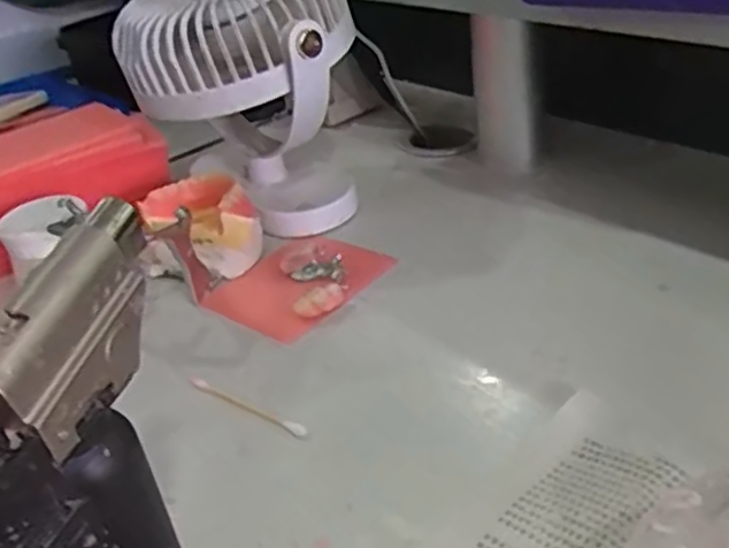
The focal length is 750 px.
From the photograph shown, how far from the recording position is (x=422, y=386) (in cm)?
34.2

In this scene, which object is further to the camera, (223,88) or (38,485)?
(223,88)

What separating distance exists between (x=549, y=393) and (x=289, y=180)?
26.1cm

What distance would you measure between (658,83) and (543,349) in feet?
0.739

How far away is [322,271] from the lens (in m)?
0.436

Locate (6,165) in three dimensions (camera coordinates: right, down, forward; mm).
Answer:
(-221, -67, 463)

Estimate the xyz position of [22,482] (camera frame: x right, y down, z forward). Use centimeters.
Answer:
(-7.0, 4.3, 15.5)

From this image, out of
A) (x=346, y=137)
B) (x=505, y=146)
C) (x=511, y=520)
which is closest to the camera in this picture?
(x=511, y=520)

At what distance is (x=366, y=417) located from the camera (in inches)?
12.94

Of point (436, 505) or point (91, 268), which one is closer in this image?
point (91, 268)

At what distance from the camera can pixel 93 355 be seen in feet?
0.568

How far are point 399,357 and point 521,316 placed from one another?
0.241ft

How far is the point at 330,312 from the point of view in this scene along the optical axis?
40.4 centimetres

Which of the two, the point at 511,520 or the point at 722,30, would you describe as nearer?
the point at 511,520

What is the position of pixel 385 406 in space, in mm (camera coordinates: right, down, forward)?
(9, 59, 334)

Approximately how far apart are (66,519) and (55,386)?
0.034 m

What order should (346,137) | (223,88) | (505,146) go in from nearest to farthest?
(223,88) → (505,146) → (346,137)

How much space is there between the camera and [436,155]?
22.76 inches

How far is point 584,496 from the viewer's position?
27.9 centimetres

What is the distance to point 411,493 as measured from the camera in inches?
11.46

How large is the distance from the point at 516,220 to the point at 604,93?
11.4 centimetres

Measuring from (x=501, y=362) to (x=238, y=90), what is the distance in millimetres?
219

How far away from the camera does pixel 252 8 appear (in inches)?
17.85
